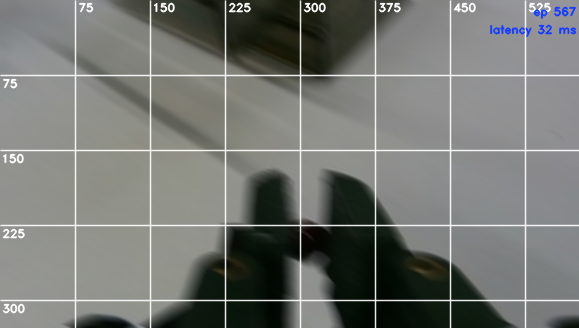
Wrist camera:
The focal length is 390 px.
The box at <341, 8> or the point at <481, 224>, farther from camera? The box at <341, 8>.
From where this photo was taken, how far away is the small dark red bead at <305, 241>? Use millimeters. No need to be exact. 91 mm.
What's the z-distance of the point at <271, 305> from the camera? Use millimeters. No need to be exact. 75 mm.
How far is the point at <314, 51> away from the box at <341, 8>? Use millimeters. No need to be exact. 30 mm.
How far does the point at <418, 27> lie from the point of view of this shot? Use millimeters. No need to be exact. 290 mm.
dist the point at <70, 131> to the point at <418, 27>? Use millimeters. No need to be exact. 261 mm.
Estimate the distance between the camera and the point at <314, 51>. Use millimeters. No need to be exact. 252 mm.
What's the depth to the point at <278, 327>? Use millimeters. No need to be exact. 76 mm.
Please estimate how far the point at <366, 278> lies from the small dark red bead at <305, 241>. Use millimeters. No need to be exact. 21 mm.
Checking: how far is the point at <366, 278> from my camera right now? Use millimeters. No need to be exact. 74 mm.
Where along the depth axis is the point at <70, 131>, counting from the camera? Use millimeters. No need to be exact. 270 mm.
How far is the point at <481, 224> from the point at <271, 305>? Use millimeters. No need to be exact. 153 mm.
